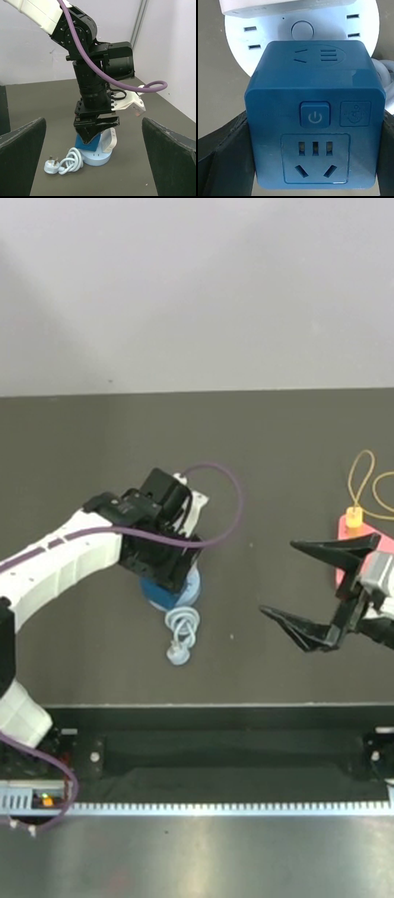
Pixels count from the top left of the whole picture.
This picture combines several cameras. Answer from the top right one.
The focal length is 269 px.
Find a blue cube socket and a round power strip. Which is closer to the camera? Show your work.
Blue cube socket: at (312, 78), depth: about 11.5 cm
Round power strip: at (242, 38), depth: about 17.7 cm
Compare the depths: 11.5 < 17.7
Answer: blue cube socket
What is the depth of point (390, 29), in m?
0.207
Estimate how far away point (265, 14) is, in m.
0.158
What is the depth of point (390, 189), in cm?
10.8
